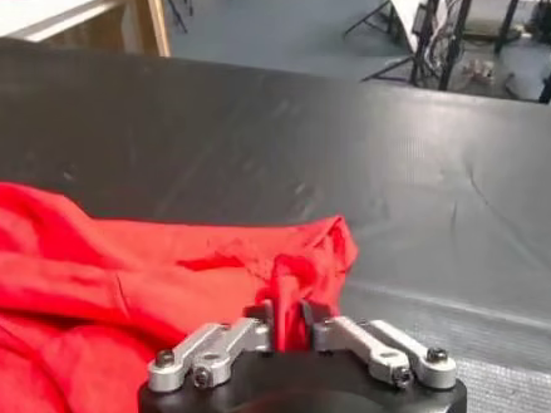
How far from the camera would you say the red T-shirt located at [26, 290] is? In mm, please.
243 mm
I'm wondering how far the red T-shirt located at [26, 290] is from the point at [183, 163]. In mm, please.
204 mm
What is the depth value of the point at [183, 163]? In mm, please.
415 mm
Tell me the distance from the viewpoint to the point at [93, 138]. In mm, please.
449 mm
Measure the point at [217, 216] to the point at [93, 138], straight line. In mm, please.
195 mm
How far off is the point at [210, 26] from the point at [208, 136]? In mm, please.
3154 mm
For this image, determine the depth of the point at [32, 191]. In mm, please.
315 mm
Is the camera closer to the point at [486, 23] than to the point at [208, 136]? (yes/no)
no
